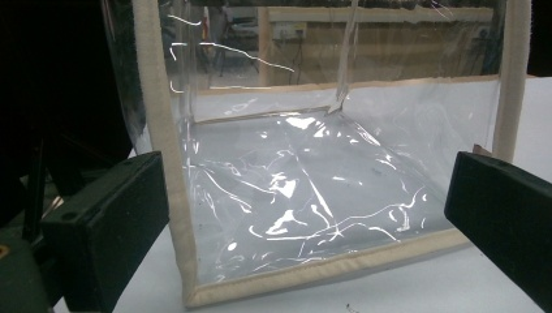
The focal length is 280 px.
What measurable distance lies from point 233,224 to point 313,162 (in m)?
0.11

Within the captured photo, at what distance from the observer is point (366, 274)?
0.555 feet

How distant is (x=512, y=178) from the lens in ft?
0.25

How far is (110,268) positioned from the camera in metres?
0.06

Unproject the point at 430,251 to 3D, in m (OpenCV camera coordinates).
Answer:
(0.098, 0.060, 0.179)

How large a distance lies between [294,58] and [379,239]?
316 millimetres

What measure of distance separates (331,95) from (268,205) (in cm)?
27.2

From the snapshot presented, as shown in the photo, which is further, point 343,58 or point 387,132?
point 343,58

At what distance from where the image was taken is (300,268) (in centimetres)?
16.5

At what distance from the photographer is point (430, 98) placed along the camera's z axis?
427mm

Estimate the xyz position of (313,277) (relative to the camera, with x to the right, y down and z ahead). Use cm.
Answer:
(2.1, 7.0, 16.3)

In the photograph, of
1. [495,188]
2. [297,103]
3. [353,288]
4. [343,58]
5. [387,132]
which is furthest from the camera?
[343,58]

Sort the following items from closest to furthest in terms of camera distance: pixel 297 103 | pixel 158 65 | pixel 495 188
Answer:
1. pixel 495 188
2. pixel 158 65
3. pixel 297 103

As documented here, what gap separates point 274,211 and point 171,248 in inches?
3.01

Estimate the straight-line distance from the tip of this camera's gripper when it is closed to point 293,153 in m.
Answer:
0.18

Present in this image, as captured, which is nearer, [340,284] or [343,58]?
[340,284]

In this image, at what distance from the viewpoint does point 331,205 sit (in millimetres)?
224

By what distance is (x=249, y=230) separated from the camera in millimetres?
201

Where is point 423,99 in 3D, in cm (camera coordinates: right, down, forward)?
(22.7, -8.8, 43.3)

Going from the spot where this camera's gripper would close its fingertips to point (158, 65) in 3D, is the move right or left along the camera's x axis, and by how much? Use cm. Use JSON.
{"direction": "left", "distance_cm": 5.8}

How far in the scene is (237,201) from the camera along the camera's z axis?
0.739 ft

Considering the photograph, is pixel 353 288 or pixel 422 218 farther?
pixel 422 218

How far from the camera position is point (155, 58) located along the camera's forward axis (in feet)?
0.37

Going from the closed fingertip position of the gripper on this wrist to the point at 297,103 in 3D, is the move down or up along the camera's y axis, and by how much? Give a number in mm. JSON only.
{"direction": "up", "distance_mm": 77}

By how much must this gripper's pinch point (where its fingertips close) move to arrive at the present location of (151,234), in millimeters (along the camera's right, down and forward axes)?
(-45, 20, -32)

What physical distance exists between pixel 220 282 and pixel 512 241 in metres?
0.13

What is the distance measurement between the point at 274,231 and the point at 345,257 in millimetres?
53
